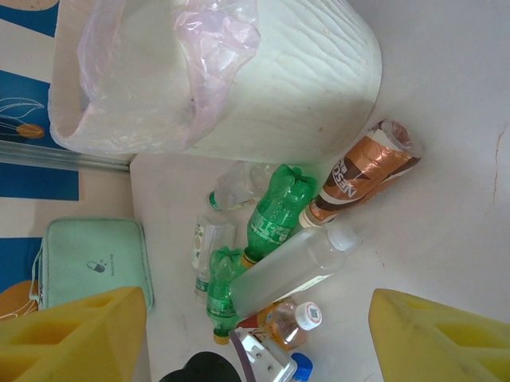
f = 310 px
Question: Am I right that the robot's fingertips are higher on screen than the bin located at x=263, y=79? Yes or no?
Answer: No.

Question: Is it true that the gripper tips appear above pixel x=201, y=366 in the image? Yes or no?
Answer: Yes.

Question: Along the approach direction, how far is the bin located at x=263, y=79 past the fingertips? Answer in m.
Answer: Still 0.197 m.

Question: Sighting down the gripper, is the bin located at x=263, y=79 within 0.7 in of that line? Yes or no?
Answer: no

